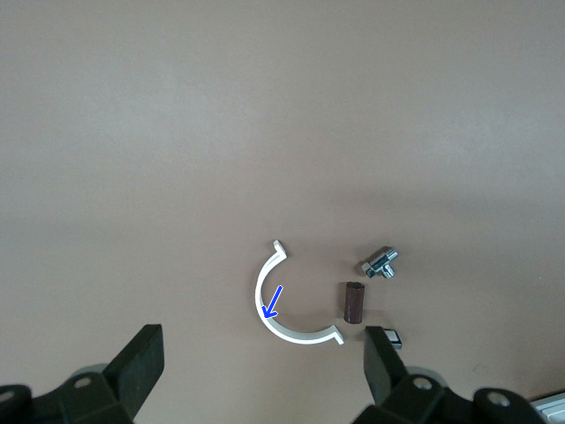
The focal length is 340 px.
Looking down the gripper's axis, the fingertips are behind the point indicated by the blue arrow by 0.383 m.
